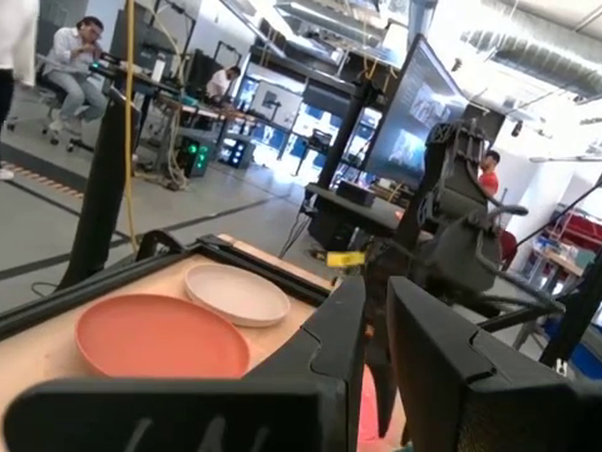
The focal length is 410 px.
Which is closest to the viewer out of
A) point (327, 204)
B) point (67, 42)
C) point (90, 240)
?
point (327, 204)

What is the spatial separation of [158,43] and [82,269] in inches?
137.34

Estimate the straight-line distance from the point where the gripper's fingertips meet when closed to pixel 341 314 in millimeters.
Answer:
30

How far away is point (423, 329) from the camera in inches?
2.84

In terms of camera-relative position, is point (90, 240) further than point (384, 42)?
No

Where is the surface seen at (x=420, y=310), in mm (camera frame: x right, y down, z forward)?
(24, 17, 80)

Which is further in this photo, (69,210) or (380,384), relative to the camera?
(69,210)

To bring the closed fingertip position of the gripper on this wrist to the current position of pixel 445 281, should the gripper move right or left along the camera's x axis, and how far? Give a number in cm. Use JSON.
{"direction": "right", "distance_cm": 11.4}

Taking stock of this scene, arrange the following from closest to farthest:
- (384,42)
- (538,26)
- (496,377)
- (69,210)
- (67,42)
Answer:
(496,377), (69,210), (538,26), (67,42), (384,42)

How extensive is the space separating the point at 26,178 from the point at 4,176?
0.171 metres

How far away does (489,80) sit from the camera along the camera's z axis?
15.456ft

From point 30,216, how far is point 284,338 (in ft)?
8.811

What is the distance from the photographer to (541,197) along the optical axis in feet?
16.164

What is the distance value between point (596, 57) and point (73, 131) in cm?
512.1

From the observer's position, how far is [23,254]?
2.296 metres

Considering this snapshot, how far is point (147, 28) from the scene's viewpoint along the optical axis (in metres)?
4.544

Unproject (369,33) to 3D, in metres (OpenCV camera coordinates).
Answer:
(0.832, -2.325, 4.854)

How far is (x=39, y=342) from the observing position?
465 mm

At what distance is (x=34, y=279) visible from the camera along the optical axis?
6.912ft

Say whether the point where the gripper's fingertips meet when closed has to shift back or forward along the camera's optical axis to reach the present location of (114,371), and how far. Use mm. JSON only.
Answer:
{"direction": "forward", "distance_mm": 347}

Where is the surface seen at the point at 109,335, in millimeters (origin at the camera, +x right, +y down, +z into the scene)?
(-225, 130, 500)

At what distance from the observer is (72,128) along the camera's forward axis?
4.438 m

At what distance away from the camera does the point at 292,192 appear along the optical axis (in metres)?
5.646

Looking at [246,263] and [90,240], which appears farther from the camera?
[90,240]

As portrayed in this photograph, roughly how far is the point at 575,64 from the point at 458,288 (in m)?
4.114

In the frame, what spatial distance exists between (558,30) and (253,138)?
3.799 metres

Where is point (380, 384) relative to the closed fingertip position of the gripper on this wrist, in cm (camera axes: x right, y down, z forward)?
(6.6, 15.0, 32.0)
